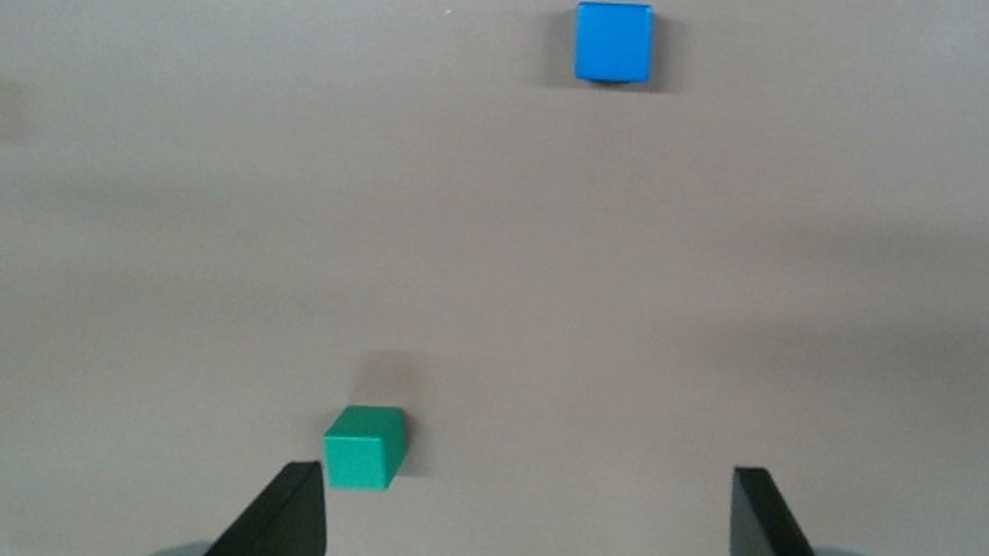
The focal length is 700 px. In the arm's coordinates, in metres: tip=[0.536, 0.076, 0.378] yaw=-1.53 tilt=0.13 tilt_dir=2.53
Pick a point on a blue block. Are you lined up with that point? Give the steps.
Blue block: pixel (615, 31)
Going straight down, the gripper lands at: (600, 201)
Error right in the picture: about 0.013 m
Error up in the picture: about 0.124 m
Picture right, in the arm's axes = (cos(yaw), sin(yaw)) = (cos(-1.53), sin(-1.53)) = (0.041, -0.999)
Picture up, in the arm's axes = (-sin(yaw), cos(yaw)) = (0.999, 0.041)
Move = error right * picture right + error up * picture up = 0.013 * (0.041, -0.999) + 0.124 * (0.999, 0.041) = (0.124, -0.008) m
Target = tip + move = (0.536, 0.076) + (0.124, -0.008) = (0.660, 0.068) m
Length of the move = sqrt(0.124^2 + (-0.008)^2) = 0.124 m
Lined up (within 0.02 m)? 0.124 >= 0.02, so no
